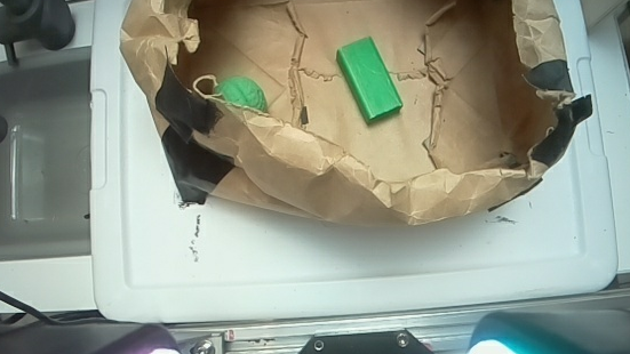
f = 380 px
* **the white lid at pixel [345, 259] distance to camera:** 29 centimeters
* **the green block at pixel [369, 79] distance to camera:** 29 centimeters
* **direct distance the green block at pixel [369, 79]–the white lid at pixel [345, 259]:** 14 centimeters
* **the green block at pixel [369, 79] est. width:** 3 centimeters
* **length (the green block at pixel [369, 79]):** 7 centimeters
